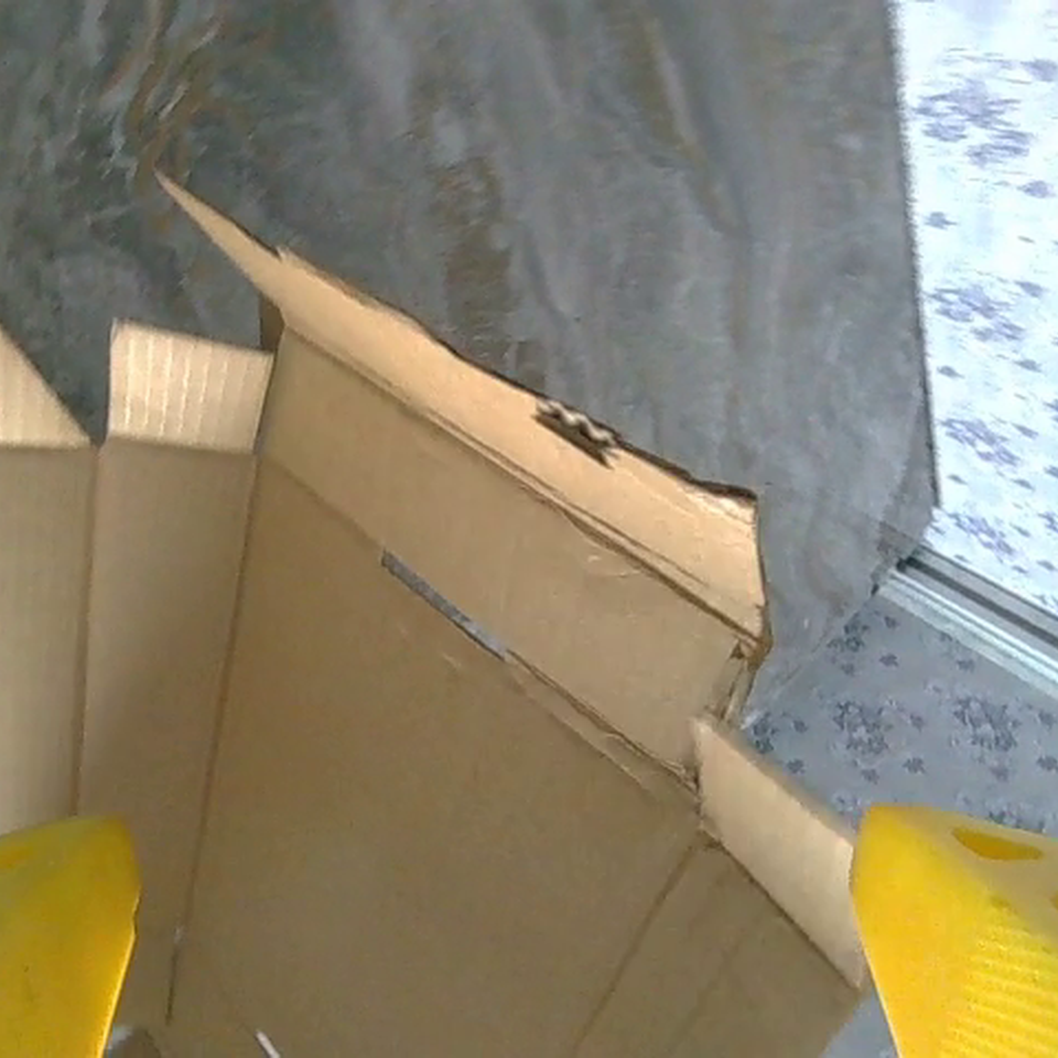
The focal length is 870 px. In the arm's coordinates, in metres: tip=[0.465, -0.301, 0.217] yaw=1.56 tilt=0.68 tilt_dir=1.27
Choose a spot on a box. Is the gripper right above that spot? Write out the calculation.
Box: at (400, 655)
Spot straight below the gripper: (23, 317)
Gap right in the picture ≈ 0.037 m
Gap up in the picture ≈ -0.053 m
Picture right, in the arm's axes = (cos(yaw), sin(yaw)) = (cos(1.56), sin(1.56)) = (0.011, 1.000)
Picture up, in the arm's axes = (-sin(yaw), cos(yaw)) = (-1.000, 0.011)
Move = gap right * picture right + gap up * picture up = 0.037 * (0.011, 1.000) + (-0.053) * (-1.000, 0.011) = (0.053, 0.036) m
Target = tip + move = (0.465, -0.301) + (0.053, 0.036) = (0.518, -0.265) m
Length of the move = sqrt(0.053^2 + 0.036^2) = 0.064 m
Lined up (within 0.02 m)? 0.064 >= 0.02, so no
